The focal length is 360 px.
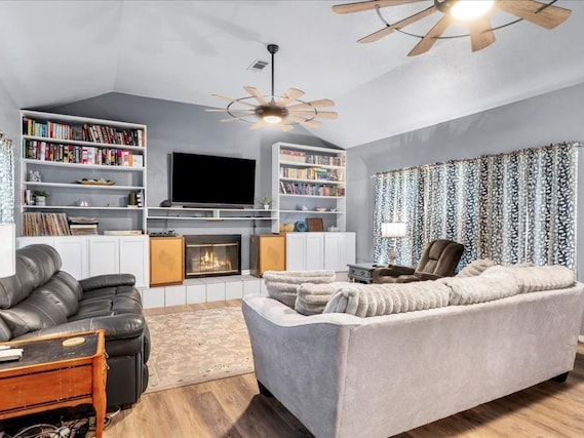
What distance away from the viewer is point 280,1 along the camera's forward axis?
10.4 feet

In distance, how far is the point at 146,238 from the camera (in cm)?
523

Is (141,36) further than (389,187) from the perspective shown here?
No

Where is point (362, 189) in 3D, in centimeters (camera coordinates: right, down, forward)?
(134, -56, 683)

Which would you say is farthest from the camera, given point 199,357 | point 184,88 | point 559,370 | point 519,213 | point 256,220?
point 256,220

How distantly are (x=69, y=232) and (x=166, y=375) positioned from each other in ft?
10.2

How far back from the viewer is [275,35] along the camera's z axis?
3732 mm

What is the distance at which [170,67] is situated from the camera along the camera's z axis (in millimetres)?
4686

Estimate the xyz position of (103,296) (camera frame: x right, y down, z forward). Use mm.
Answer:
(-1864, 771, 3623)

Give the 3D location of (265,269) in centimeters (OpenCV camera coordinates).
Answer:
(-44, 84, 611)

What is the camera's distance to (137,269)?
17.0ft

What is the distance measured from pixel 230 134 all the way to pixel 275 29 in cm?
297

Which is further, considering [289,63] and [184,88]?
[184,88]

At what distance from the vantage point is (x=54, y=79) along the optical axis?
4248 mm

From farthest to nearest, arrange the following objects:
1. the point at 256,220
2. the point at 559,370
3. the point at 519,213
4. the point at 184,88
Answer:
the point at 256,220
the point at 184,88
the point at 519,213
the point at 559,370

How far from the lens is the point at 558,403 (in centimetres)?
250

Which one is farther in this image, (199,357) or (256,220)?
(256,220)

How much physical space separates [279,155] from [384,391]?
16.8 ft

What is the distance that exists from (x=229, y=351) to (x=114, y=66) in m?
3.70

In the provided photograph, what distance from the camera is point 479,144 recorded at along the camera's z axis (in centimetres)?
473

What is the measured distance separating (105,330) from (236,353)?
1.47 m

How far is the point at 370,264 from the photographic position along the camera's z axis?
6120 mm

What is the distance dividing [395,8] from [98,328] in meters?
3.41
